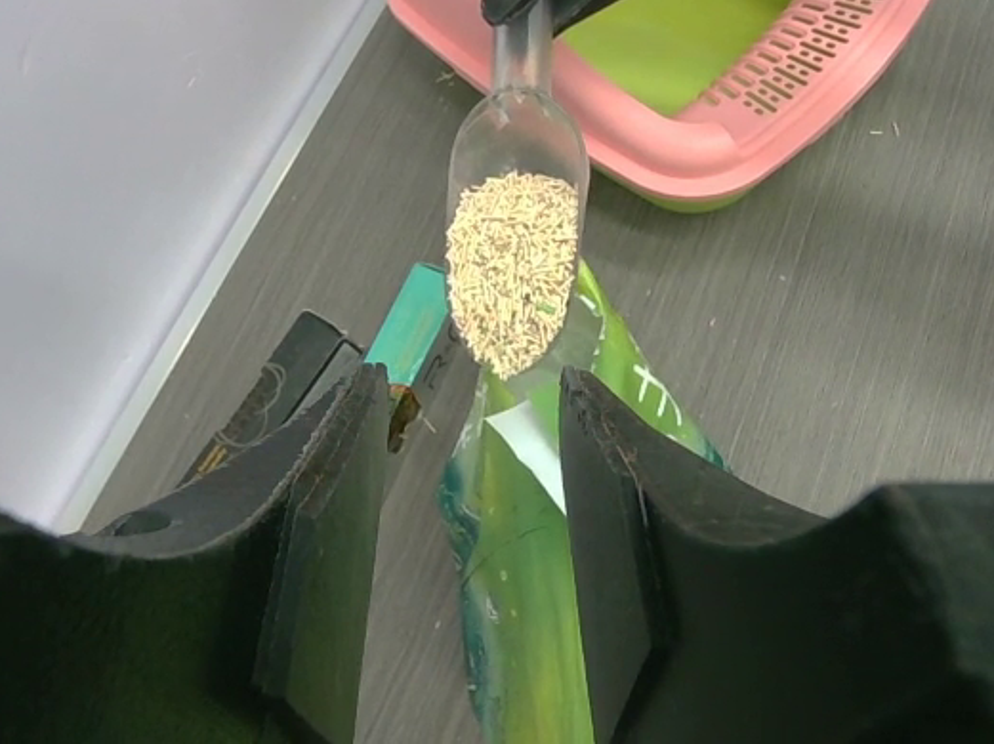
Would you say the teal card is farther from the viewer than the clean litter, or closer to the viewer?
Farther.
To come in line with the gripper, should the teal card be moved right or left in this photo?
Right.
